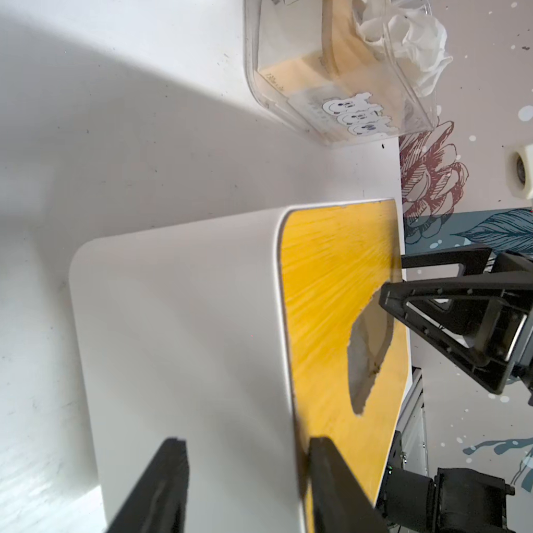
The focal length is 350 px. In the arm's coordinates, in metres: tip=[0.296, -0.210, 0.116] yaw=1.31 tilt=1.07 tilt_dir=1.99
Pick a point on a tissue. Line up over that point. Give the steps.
Tissue: pixel (419, 35)
Spot straight below the gripper: (251, 452)
Offset right in the image ~ 0.158 m
Offset up in the image ~ 0.198 m
Image right, in the arm's axes = (cos(yaw), sin(yaw)) = (cos(1.31), sin(1.31)) = (0.258, 0.966)
Image up, in the arm's axes = (-sin(yaw), cos(yaw)) = (-0.966, 0.258)
Move = offset right * image right + offset up * image up = 0.158 * (0.258, 0.966) + 0.198 * (-0.966, 0.258) = (-0.151, 0.204) m
Target = tip + move = (0.296, -0.210) + (-0.151, 0.204) = (0.145, -0.006) m
Length of the move = sqrt((-0.151)**2 + 0.204**2) = 0.254 m
Lined up before moving (within 0.02 m)? 0.254 >= 0.02, so no
